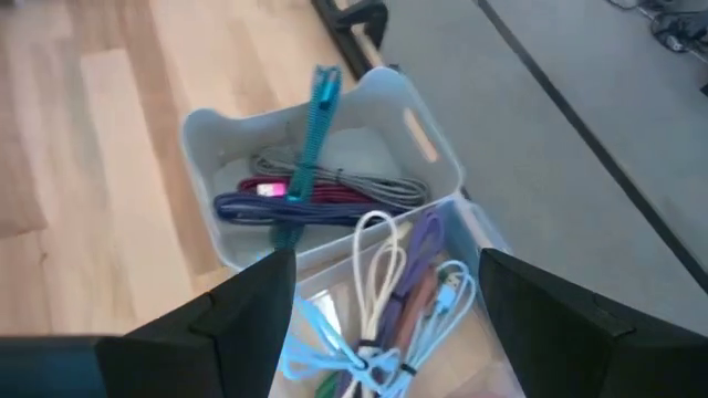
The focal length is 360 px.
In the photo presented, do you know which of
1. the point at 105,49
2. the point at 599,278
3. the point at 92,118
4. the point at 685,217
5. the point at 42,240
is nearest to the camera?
the point at 42,240

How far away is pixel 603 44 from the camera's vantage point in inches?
76.25

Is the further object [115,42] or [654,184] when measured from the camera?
[654,184]

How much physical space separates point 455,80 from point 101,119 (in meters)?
1.546

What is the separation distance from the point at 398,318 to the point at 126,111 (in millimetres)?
318

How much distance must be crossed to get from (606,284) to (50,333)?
1.555 m

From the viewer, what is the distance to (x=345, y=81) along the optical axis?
0.408 m

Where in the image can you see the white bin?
(333,145)

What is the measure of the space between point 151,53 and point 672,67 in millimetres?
2534

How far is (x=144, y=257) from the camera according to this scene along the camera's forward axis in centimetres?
29.4

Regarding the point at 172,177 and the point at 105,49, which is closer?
the point at 172,177

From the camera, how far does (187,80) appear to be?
14.75 inches

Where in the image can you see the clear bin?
[476, 222]

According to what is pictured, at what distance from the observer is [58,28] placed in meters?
0.375

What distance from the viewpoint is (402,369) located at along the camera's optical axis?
25.2 cm

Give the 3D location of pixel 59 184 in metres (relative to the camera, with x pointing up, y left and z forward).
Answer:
(0.016, 0.254, 0.308)

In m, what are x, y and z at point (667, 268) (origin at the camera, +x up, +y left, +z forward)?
(-0.250, -1.194, 1.380)

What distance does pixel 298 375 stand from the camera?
0.266 meters

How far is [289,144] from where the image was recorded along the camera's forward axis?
13.35 inches
